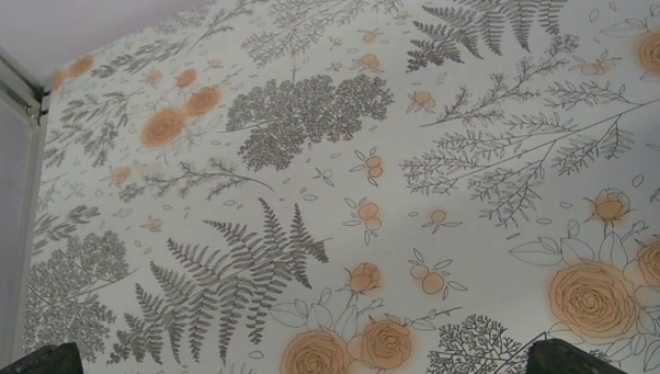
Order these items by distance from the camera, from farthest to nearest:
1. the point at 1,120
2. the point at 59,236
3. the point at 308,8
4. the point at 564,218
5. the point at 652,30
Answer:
1. the point at 1,120
2. the point at 308,8
3. the point at 59,236
4. the point at 652,30
5. the point at 564,218

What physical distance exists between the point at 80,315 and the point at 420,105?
27.7 cm

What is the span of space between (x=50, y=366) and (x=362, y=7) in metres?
0.382

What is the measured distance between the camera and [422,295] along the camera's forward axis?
26.7cm

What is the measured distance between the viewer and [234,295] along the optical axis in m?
0.294

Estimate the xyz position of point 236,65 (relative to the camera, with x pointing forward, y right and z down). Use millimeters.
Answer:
(408, -82, -105)

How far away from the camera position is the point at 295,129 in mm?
353

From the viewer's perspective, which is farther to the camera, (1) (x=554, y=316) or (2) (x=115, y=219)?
(2) (x=115, y=219)

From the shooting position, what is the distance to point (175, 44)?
0.448m

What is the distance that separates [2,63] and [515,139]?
0.492 meters

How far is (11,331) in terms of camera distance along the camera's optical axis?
1.156ft

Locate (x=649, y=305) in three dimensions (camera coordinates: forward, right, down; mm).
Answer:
(239, 154, 57)

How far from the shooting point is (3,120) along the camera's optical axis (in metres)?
0.454

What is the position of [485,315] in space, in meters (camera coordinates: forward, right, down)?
(0.254, 0.081, 0.067)

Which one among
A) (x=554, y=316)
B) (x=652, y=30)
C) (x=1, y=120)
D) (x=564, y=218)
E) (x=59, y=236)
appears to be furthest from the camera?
(x=1, y=120)

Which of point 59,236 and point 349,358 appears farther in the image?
point 59,236

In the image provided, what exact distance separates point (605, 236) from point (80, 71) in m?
0.471

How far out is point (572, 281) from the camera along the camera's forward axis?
9.95 inches

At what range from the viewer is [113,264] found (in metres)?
0.329

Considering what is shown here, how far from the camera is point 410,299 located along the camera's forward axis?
267mm

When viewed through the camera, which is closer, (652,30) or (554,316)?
(554,316)

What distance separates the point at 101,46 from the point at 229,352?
377 mm

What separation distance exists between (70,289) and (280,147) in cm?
18.4
